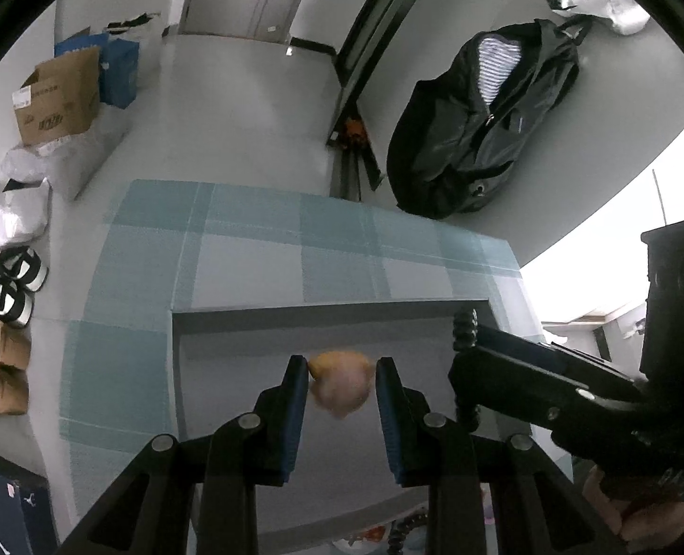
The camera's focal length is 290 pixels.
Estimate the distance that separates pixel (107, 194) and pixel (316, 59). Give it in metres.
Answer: About 1.732 m
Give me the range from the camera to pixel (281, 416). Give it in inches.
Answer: About 3.1 in
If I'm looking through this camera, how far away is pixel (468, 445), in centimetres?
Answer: About 6.3 cm
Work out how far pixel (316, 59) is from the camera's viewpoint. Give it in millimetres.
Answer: About 1625 mm
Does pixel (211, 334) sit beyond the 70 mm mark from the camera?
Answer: Yes
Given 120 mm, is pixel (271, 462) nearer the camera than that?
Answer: Yes
